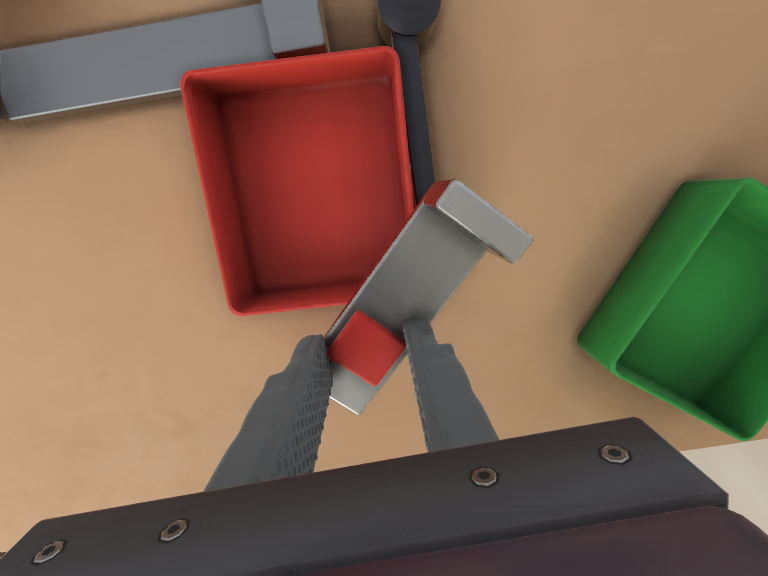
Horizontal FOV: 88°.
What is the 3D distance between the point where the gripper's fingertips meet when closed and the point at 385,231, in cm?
12.1

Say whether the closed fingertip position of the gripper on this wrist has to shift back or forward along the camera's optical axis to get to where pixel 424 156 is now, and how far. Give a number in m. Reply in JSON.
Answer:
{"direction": "forward", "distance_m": 0.064}

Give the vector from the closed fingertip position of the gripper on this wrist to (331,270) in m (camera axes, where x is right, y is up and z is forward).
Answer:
(-0.030, 0.041, 0.105)

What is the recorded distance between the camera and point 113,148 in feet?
0.888

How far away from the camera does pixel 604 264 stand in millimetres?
294

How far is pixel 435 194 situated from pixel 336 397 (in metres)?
0.104

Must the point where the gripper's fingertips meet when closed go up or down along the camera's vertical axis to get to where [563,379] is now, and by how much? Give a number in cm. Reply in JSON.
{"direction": "down", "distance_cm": 4.4}

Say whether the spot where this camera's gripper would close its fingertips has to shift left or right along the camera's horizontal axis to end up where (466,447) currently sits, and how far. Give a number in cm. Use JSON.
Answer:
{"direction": "right", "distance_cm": 2.2}

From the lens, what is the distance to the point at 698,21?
25.7 cm

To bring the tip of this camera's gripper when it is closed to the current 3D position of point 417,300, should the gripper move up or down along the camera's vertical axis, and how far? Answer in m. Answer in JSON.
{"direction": "up", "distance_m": 0.023}

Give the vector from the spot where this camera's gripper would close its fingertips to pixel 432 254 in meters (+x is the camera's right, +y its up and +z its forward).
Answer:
(0.029, 0.043, -0.010)

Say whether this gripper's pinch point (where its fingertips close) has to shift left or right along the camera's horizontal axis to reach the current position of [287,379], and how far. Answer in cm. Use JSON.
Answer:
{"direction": "left", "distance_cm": 2.6}

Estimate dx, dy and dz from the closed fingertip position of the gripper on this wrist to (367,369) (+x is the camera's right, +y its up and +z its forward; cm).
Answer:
(0.0, -0.8, -0.3)

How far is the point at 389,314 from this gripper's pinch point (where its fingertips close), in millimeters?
20

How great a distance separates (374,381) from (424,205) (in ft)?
0.266

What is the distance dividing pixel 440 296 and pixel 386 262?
0.029m

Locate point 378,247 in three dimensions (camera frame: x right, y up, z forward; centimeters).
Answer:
(-0.4, 2.9, 28.5)

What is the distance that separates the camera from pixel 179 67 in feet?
0.816

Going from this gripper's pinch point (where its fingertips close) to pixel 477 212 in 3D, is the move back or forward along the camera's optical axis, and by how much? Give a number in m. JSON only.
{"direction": "back", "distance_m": 0.048}

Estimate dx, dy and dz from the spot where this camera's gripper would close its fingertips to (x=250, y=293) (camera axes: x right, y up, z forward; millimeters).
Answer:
(-86, 25, 97)
